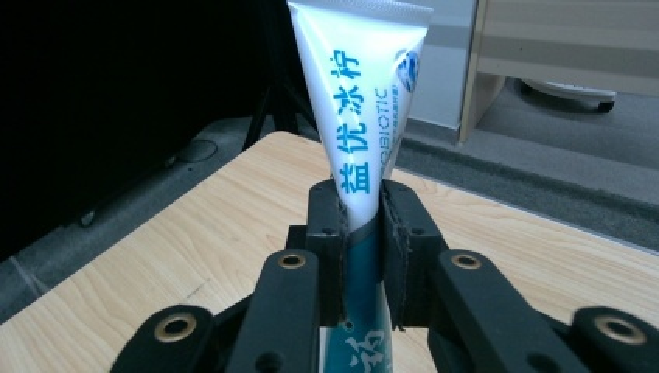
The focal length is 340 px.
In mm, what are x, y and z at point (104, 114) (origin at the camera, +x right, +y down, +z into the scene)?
(-857, -275, 1283)

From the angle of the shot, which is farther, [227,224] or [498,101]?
[498,101]

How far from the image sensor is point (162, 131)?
149.2cm

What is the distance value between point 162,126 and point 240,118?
557 millimetres

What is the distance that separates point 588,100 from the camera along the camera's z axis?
154.3 centimetres

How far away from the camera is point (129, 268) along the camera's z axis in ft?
1.285

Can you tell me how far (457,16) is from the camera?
1212mm

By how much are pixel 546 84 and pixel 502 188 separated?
0.704m

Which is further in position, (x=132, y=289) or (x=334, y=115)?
(x=132, y=289)

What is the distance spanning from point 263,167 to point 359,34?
439 millimetres

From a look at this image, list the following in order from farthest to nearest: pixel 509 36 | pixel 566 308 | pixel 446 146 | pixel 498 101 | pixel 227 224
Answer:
1. pixel 498 101
2. pixel 446 146
3. pixel 509 36
4. pixel 227 224
5. pixel 566 308

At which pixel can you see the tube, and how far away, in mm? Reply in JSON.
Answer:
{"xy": [361, 117], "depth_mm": 89}

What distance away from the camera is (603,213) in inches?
45.52

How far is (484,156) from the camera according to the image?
1.431 m

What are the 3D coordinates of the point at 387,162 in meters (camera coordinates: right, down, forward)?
(0.017, -0.007, 0.095)

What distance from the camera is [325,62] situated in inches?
3.40

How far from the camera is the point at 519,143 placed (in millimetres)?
1466

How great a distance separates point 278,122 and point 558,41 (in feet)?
3.680
